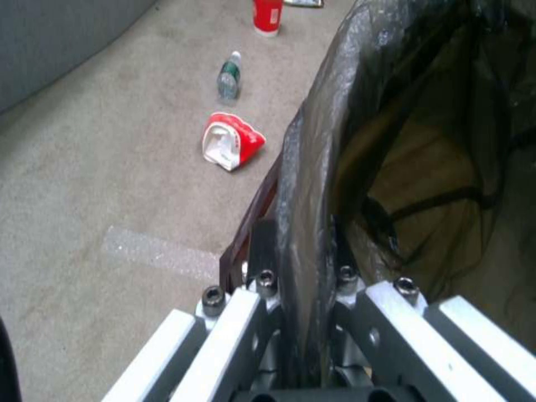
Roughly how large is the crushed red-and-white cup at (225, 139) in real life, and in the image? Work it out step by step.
Actual size ~ 12.1 cm
Edge pixels: (205, 129), (253, 154)
Apparent size = sqrt((253 - 205)**2 + (154 - 129)**2) = 54 px
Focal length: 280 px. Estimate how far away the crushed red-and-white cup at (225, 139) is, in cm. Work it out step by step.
Depth = focal length * actual size / apparent size = 280 * 12.1 / 54 = 62.7 cm
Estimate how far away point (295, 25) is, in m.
1.17
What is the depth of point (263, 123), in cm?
77.6
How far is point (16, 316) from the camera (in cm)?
41.7
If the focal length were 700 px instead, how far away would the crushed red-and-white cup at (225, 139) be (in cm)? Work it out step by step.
Depth = focal length * actual size / apparent size = 700 * 12.1 / 54 = 156.9 cm
